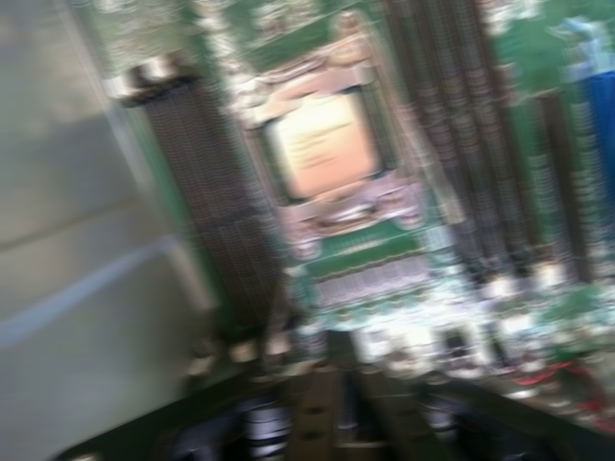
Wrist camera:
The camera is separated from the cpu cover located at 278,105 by 173 mm.
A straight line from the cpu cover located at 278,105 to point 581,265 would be 156 mm long.
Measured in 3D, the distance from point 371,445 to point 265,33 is 168 mm.
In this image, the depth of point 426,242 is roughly 187 mm.
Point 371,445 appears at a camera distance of 79 mm.
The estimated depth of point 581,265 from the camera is 170 mm.
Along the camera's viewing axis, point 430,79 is 163 mm out.
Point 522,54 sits 157 mm from the camera.
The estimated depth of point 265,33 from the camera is 172 mm.
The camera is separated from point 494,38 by 157 mm.
